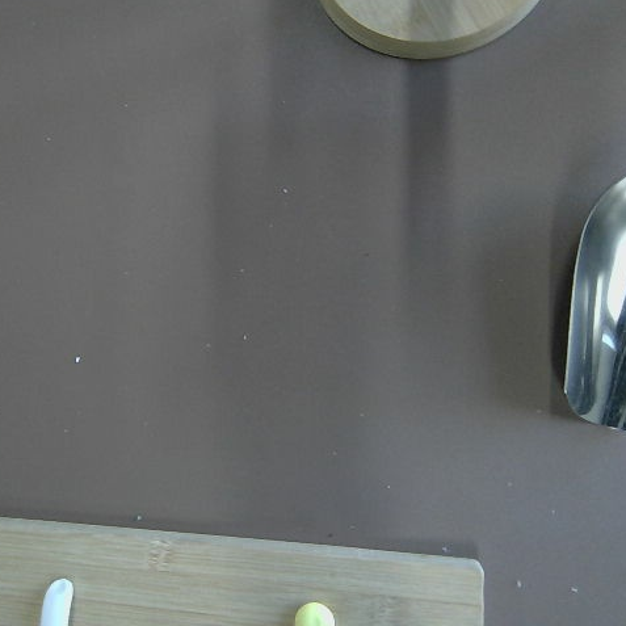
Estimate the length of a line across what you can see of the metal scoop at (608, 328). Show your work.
Actual size ≈ 12.8 cm
Endpoints: (608, 190), (608, 425)
Size in pixels = 425 - 190 = 235 px
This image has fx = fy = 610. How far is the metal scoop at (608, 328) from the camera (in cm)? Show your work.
Depth = focal length * actual size / size in pixels = 610 * 12.8 / 235 = 33.2 cm
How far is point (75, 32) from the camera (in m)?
0.42
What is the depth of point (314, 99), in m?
0.39
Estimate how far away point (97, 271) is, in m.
0.41
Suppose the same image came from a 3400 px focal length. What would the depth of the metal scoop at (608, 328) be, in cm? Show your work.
Depth = focal length * actual size / size in pixels = 3400 * 12.8 / 235 = 185.2 cm
